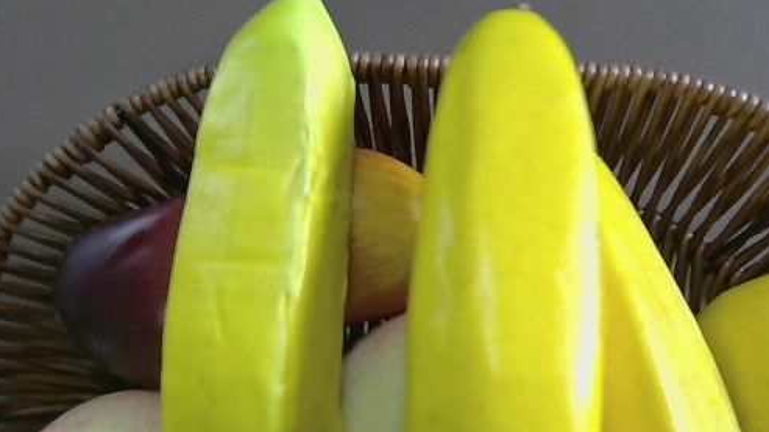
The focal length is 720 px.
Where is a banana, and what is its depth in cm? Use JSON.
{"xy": [501, 426], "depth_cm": 11.5}
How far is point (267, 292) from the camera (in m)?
0.15
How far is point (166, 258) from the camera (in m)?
0.20
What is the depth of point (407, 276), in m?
0.20
